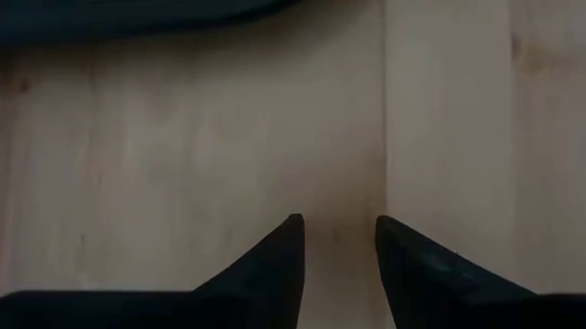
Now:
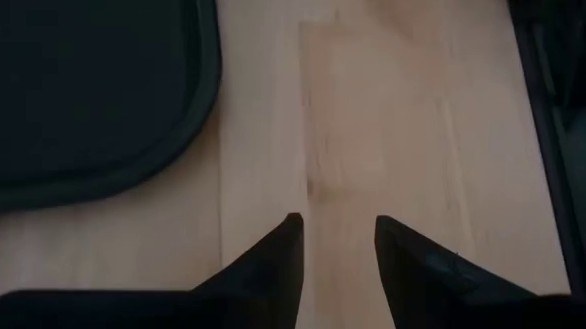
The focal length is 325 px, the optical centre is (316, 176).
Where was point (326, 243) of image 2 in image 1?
[535, 130]
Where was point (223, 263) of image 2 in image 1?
[389, 143]
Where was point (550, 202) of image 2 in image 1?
out of view
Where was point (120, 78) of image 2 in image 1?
out of view
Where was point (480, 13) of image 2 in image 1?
out of view
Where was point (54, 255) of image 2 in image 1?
[165, 109]
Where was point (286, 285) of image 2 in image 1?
on the gripper
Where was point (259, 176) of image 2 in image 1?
[442, 24]
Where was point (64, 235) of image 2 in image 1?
[177, 83]
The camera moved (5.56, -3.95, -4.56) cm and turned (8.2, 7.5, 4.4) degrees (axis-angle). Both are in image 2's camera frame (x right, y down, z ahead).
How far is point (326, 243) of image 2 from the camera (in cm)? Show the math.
Match in image 1: (535, 130)
Lens distortion: small
With the camera's turn undone = (535, 130) rotated by (-8.2, -7.5, -4.4) degrees = (474, 165)
Shift in x = 474 - 326 = 148 px
Pixels from centre = 474 - 316 = 158 px
Depth = (focal length * move right - pixels from centre * move ahead) / shift = (325 * 5.56 - 158 * (-4.56)) / 148 = (1807 - (-720.48)) / 148 = 2527.48 / 148 = 17.1 cm
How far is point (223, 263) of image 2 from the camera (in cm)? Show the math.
Match in image 1: (389, 143)
Lens distortion: small
With the camera's turn undone = (389, 143) rotated by (-8.2, -7.5, -4.4) degrees = (344, 186)
Shift in x = 344 - 223 = 121 px
Pixels from centre = 344 - 316 = 28 px
Depth = (focal length * move right - pixels from centre * move ahead) / shift = (325 * 5.56 - 28 * (-4.56)) / 121 = (1807 - (-127.68)) / 121 = 1934.68 / 121 = 16.0 cm
